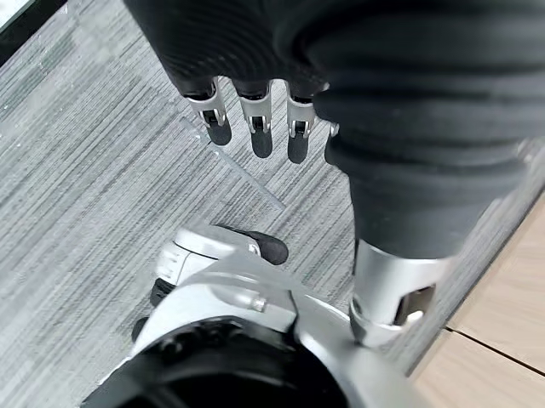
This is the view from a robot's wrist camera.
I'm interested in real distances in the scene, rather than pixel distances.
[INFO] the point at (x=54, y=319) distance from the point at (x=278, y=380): 70.7 centimetres.
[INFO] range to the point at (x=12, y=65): 55.4 centimetres.
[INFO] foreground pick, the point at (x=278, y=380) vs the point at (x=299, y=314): The point at (x=278, y=380).
